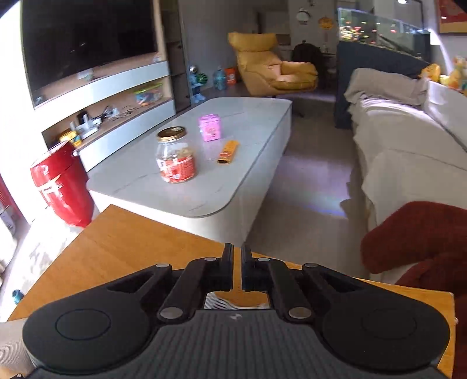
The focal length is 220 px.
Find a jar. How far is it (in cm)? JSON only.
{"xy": [174, 154], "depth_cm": 58.0}
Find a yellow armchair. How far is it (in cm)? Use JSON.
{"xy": [266, 75], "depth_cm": 178.7}
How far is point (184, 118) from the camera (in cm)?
113.1
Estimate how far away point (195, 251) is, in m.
0.280
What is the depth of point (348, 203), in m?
1.094
